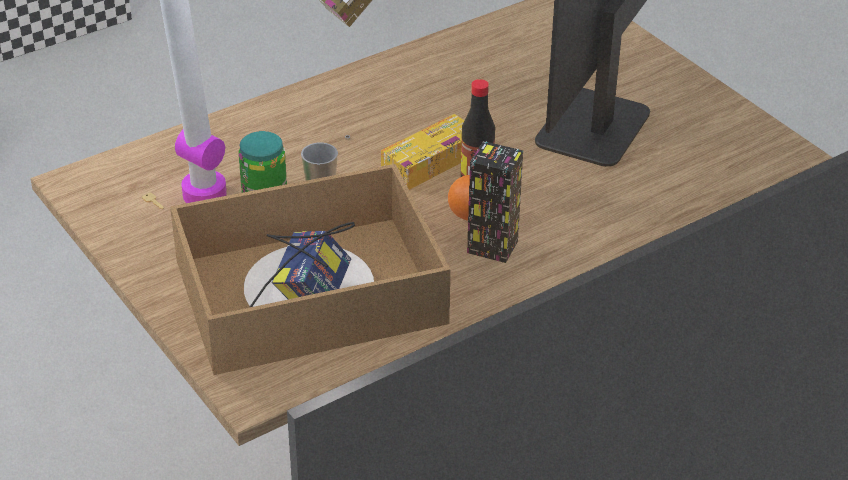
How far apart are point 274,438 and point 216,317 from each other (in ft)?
3.791

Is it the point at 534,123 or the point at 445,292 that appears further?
the point at 534,123

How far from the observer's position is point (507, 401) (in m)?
2.472

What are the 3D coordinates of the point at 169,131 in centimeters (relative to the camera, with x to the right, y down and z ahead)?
(-49.1, -20.9, 308.3)

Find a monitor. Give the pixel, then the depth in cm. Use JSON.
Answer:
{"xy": [572, 63], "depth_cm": 283.5}

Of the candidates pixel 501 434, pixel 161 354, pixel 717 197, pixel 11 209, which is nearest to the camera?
pixel 501 434

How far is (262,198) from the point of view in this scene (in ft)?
9.023

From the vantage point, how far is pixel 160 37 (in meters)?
4.896

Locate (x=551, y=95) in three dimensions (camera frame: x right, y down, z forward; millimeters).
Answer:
(222, -251, 2779)

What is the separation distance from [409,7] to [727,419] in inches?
96.63

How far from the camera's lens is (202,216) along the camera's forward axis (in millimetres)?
2733

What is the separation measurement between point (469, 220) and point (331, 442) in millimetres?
619

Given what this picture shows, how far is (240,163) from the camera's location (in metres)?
2.839

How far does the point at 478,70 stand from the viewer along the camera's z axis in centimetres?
325.6

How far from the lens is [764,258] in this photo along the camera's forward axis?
268.3cm

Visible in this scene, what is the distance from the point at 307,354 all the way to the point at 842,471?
1.314m

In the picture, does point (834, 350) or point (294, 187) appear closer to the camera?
point (294, 187)

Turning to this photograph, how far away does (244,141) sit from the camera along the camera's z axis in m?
2.836
